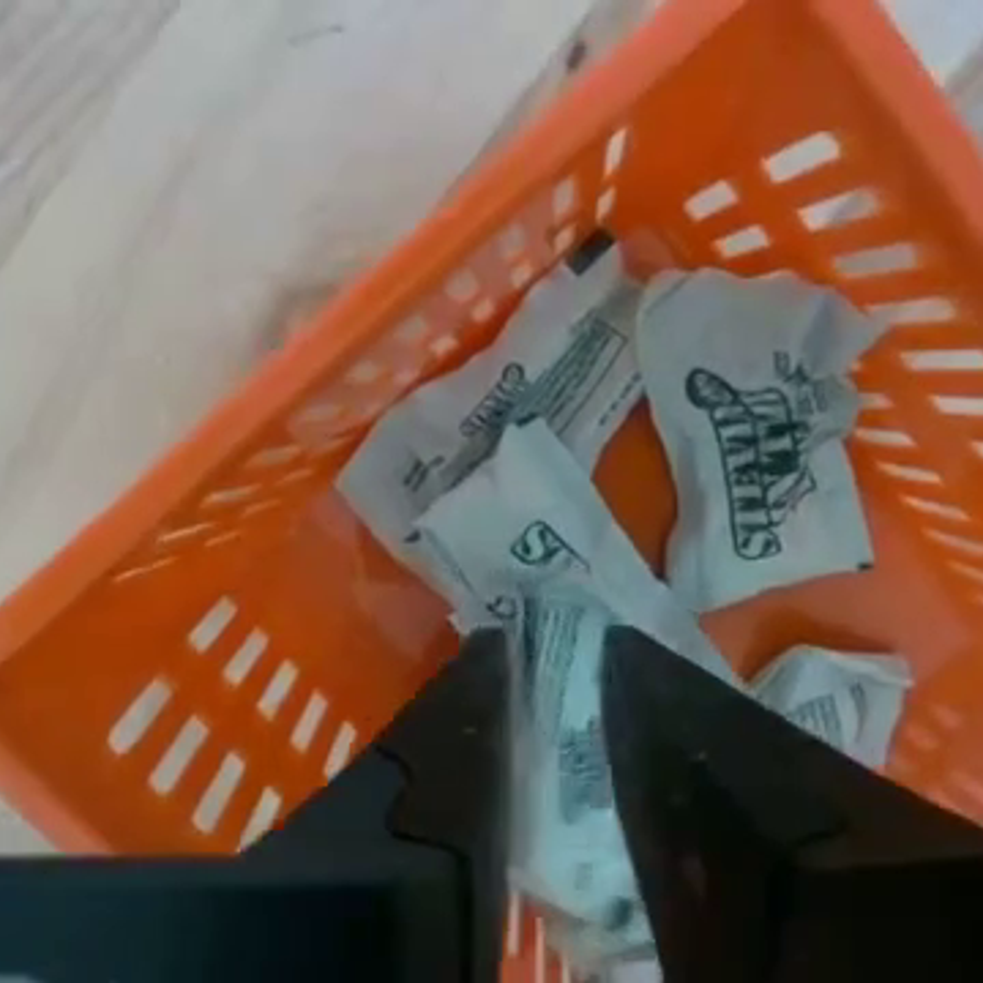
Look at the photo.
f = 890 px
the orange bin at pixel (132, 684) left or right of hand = Left
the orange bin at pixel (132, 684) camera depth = 4.2 in
